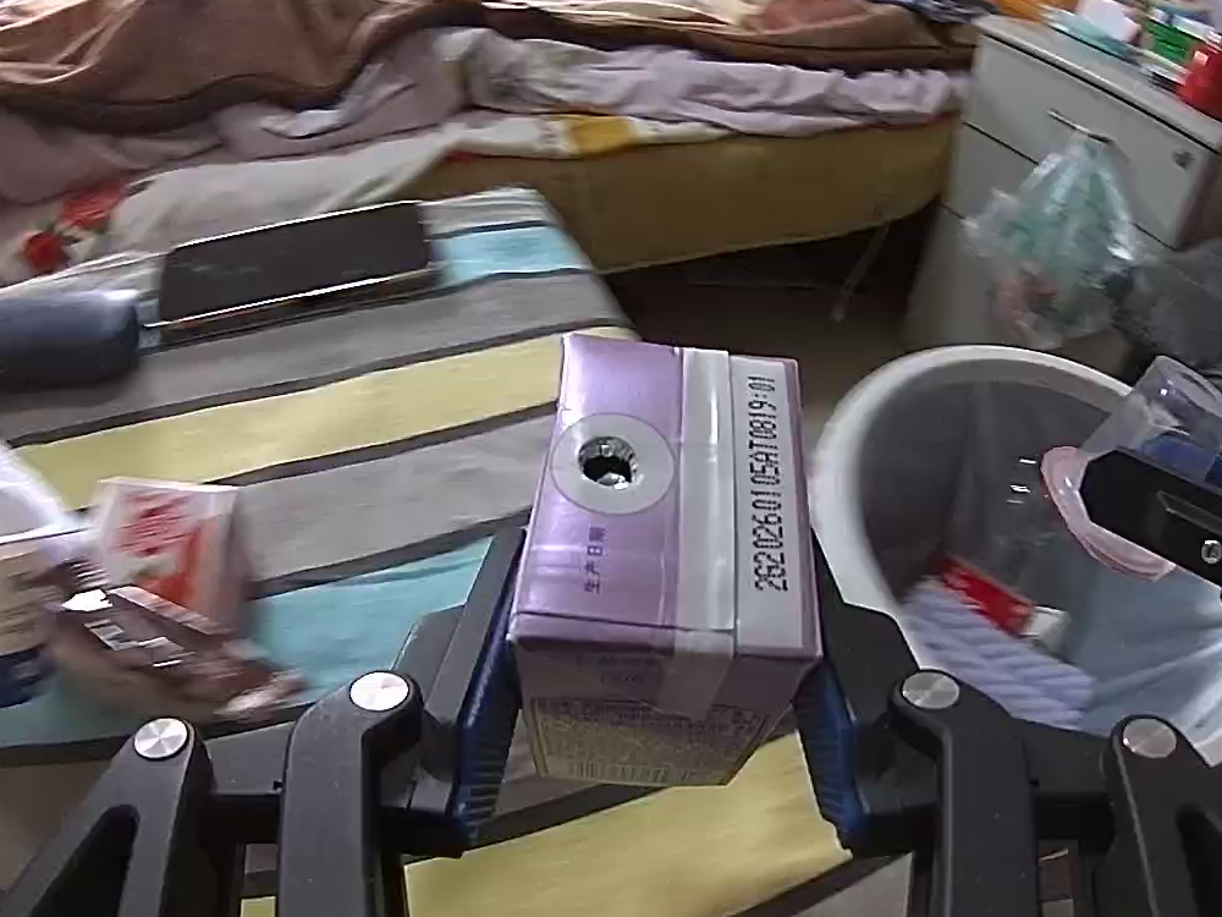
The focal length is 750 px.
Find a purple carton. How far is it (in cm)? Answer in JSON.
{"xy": [664, 603], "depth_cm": 8.0}
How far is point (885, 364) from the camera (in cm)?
117.0
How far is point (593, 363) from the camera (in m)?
0.104
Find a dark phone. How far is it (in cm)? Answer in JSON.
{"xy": [276, 272], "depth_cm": 34.9}
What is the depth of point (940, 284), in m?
1.108
